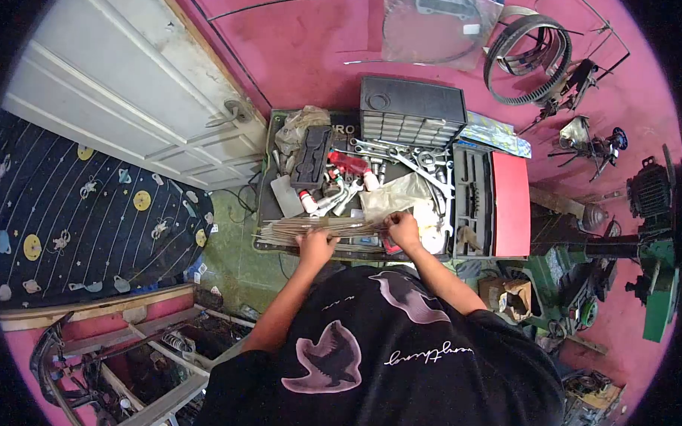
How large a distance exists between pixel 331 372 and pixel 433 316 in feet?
0.612

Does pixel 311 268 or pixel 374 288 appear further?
pixel 311 268

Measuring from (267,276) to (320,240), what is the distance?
110.5 cm

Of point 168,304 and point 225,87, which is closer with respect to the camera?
point 225,87

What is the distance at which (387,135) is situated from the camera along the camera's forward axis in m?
0.696

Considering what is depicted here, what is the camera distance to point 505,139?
64.8cm

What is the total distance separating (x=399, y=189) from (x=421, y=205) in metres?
0.084

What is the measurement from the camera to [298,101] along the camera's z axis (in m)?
0.778

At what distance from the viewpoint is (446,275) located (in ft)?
1.502

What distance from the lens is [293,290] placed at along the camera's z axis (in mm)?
472

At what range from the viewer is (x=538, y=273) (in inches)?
35.86

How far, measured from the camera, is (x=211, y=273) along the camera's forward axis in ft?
4.978

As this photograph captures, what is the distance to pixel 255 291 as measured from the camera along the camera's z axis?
57.79 inches

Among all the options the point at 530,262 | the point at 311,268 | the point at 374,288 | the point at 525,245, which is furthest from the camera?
the point at 530,262

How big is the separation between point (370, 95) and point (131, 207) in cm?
147.8

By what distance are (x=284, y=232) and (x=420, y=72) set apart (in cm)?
65.4

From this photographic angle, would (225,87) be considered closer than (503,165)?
Yes

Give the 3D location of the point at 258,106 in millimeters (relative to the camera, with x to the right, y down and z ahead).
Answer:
(-296, -385, 728)

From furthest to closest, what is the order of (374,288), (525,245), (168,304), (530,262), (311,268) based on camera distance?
1. (168,304)
2. (530,262)
3. (525,245)
4. (311,268)
5. (374,288)

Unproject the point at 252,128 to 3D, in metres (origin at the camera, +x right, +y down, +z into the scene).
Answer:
(-0.334, -0.323, 0.794)

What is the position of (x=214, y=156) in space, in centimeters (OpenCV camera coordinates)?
(-62.5, -28.5, 99.9)

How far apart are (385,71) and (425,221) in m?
0.480

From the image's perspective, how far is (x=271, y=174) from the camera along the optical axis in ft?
2.436
